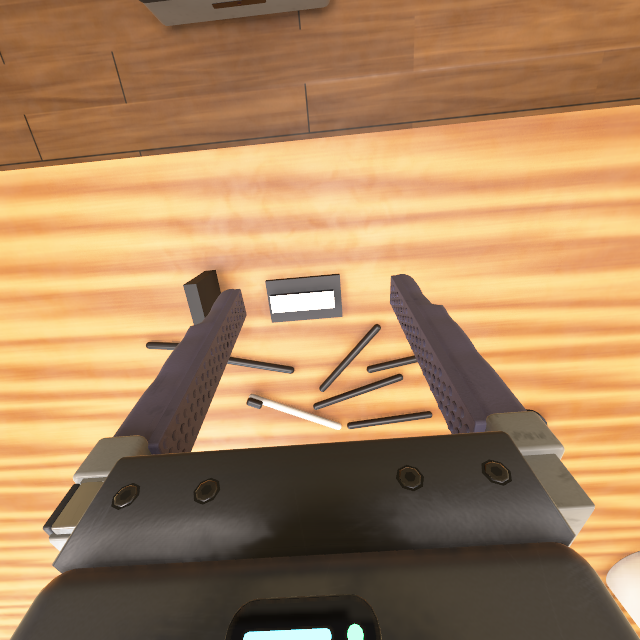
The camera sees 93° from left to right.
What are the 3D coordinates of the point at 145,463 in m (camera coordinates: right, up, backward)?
(-0.036, -0.029, -0.061)

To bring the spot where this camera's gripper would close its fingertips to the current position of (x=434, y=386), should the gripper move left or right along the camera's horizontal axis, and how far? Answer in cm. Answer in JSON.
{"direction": "right", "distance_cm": 4.2}

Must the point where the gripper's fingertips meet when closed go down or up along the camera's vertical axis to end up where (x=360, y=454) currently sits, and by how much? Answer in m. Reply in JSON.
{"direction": "down", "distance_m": 0.040}

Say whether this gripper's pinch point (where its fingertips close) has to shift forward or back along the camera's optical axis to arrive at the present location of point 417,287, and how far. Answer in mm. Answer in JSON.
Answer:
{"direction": "back", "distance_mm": 22}

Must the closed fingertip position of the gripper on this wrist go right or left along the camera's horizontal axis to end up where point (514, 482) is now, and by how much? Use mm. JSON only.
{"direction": "right", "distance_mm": 35}

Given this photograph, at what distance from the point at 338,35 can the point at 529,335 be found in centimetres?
100.1

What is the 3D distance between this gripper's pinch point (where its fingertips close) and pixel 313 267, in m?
0.24

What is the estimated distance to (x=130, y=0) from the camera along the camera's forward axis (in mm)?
859

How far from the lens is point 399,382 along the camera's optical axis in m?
0.47

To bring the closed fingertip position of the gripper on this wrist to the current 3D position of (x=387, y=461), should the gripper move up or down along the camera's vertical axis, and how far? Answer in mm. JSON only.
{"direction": "down", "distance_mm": 40}

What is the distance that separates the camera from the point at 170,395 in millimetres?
93

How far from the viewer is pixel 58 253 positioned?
0.40m

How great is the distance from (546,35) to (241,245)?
117.6 cm

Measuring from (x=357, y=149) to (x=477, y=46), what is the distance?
926 millimetres

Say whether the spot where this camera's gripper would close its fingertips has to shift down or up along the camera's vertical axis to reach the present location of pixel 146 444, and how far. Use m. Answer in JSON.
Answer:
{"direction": "down", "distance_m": 0.046}

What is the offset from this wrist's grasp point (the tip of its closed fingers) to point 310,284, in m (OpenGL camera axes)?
(-0.011, 0.034, -0.237)

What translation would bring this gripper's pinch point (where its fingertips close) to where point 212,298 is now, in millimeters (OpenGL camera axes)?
(-135, 14, -218)

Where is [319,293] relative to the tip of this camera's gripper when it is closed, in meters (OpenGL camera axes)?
(0.001, 0.022, -0.232)

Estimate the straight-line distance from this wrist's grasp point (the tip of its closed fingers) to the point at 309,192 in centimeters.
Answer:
24.7

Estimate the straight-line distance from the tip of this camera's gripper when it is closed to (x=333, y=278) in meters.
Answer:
0.24
